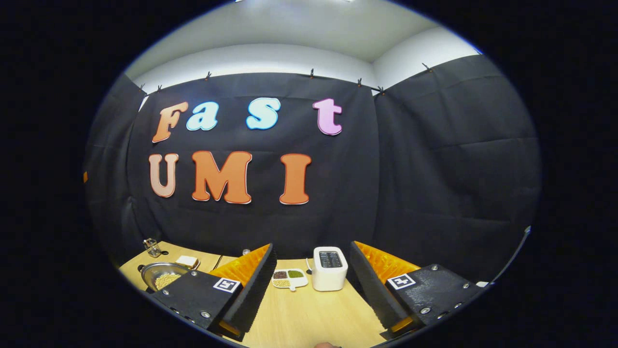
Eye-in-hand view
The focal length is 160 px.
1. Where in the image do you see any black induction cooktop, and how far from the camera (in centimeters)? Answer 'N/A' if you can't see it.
N/A
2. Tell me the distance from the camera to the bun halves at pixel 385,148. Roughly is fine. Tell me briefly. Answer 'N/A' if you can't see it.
N/A
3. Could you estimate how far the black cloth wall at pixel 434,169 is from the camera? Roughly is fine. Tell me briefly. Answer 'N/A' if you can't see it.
It's 58 cm away.
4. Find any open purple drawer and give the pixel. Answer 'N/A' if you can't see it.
N/A
